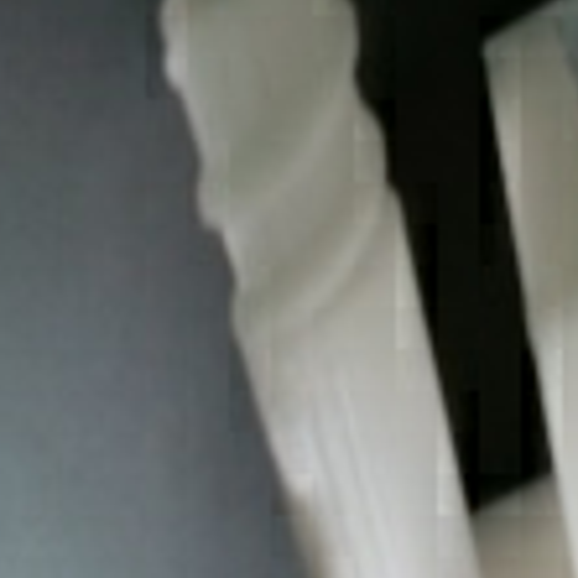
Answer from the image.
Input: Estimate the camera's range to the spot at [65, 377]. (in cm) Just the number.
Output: 10
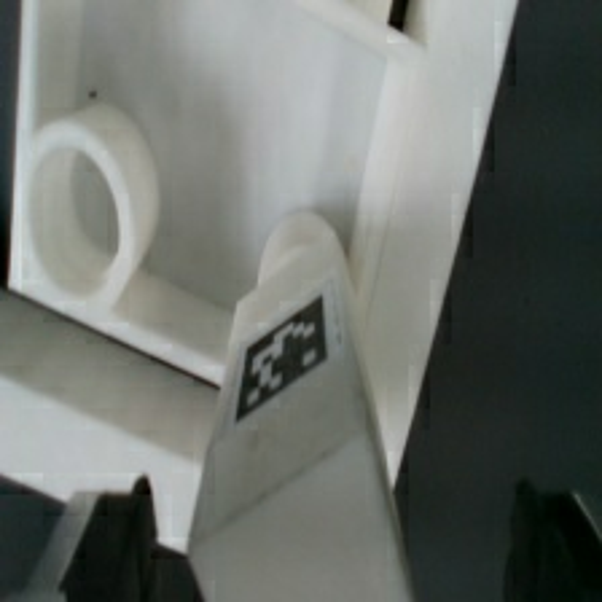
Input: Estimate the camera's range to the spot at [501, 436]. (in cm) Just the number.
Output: 17
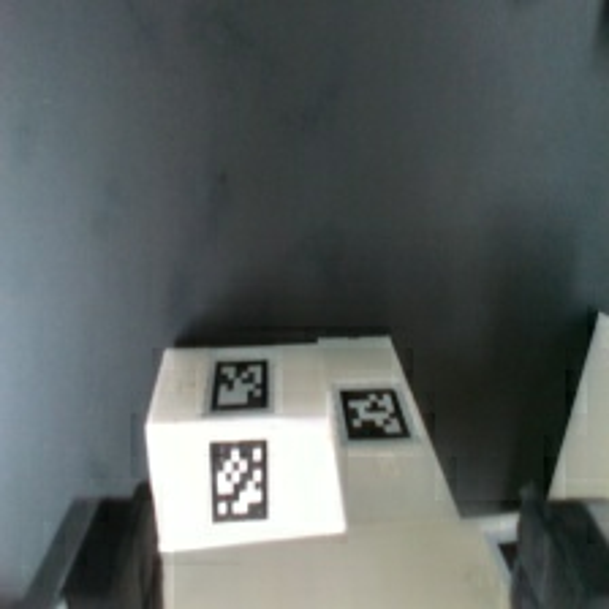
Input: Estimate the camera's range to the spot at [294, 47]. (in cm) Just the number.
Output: 15
